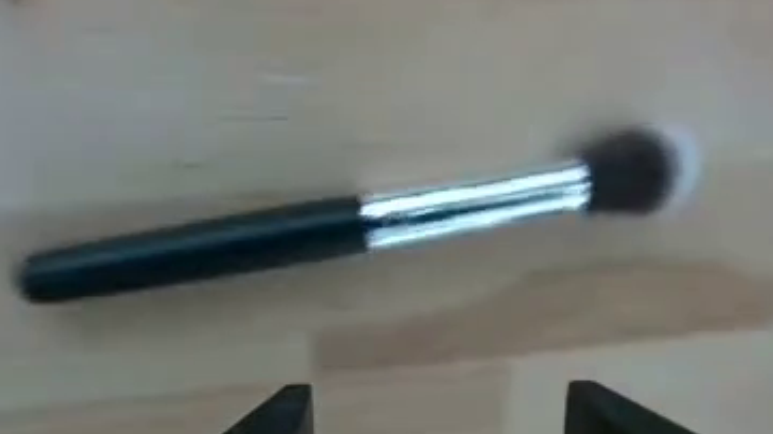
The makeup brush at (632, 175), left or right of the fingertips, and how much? Right by 45 mm
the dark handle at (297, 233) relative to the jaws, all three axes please Left by 29 mm, then up by 17 mm, then forward by 47 mm
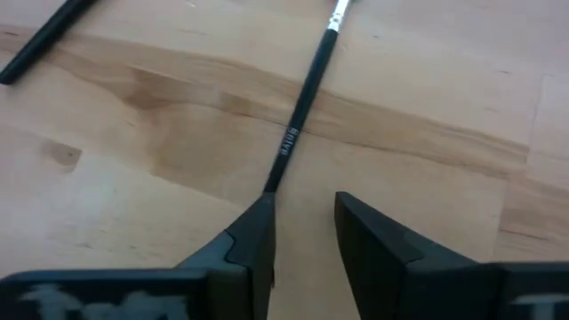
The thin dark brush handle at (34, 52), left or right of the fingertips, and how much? Left by 132 mm
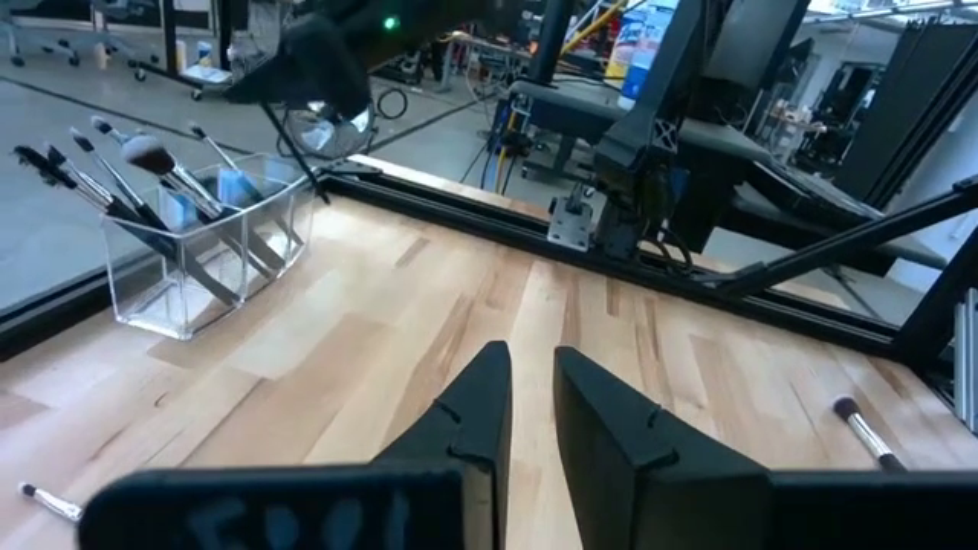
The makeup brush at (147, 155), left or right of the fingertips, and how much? Left by 237 mm
